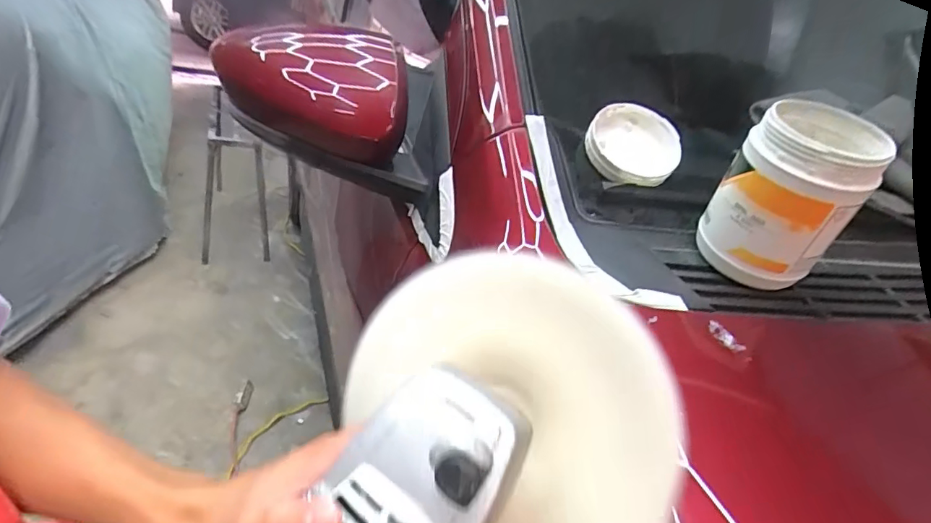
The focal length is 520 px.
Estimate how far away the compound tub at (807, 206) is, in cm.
45.7
